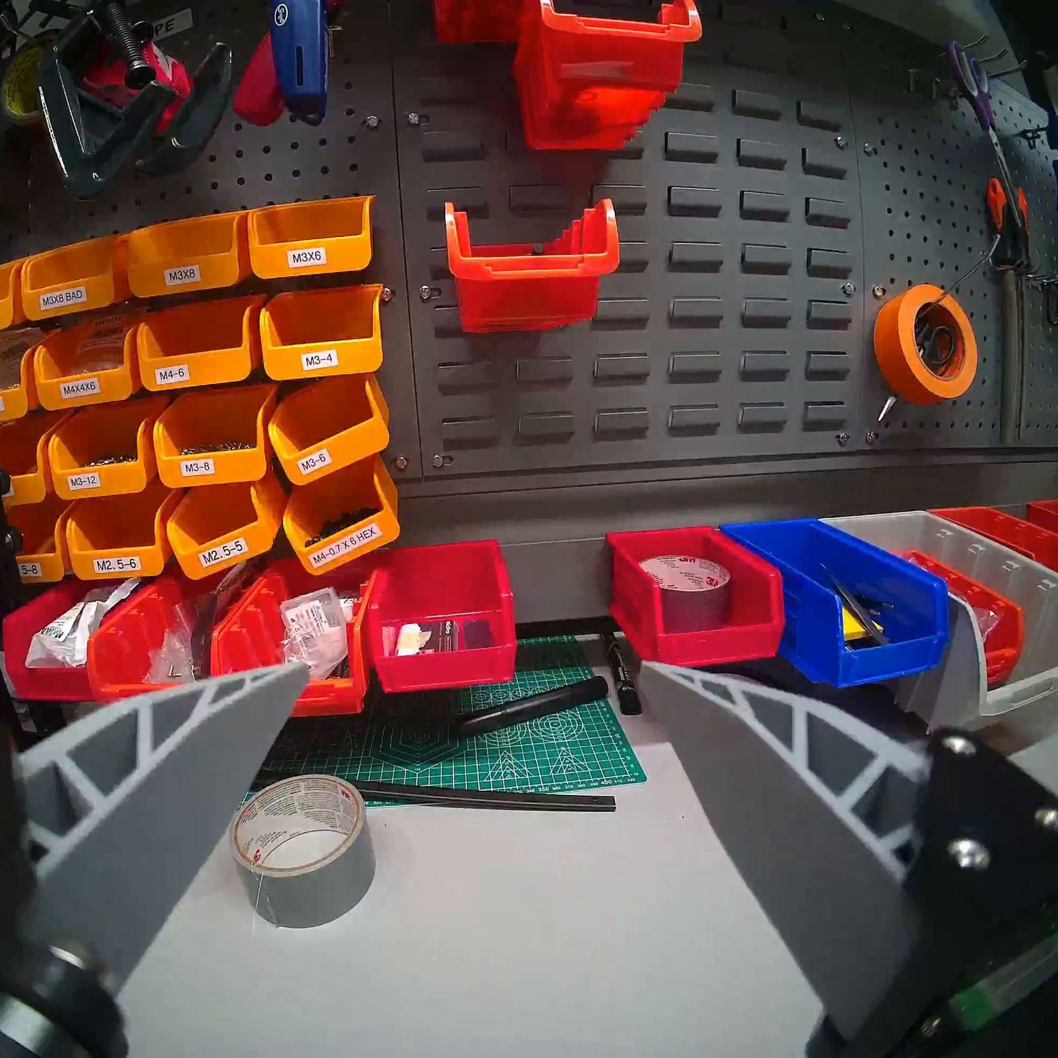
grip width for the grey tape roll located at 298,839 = 82 mm.
